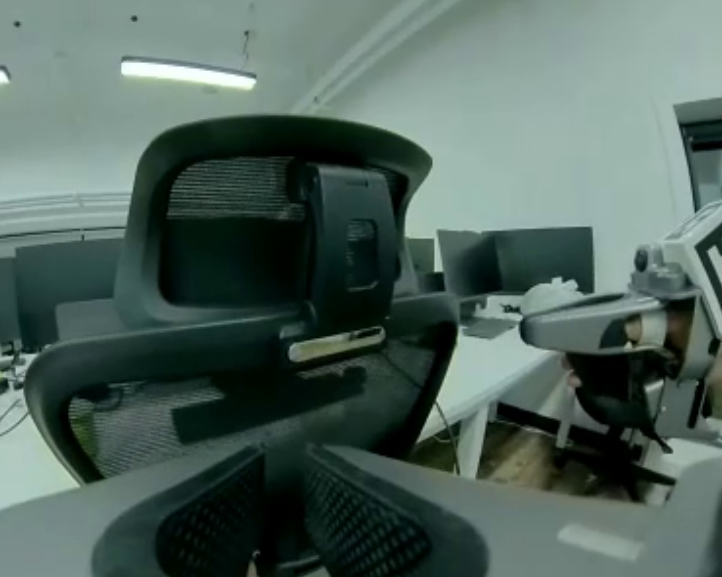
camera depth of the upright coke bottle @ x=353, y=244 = Can't see any upright coke bottle
